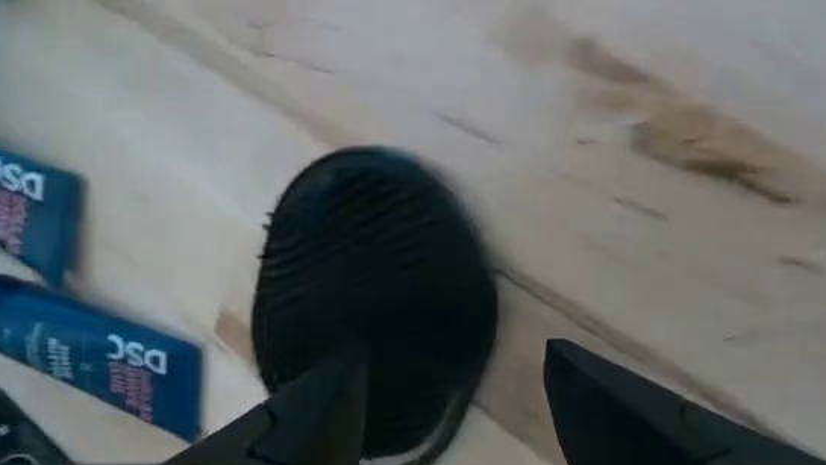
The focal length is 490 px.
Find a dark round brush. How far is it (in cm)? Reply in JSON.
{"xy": [375, 273], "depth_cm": 12.7}
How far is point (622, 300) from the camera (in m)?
0.105
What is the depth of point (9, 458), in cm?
23.7
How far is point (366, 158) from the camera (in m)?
0.122
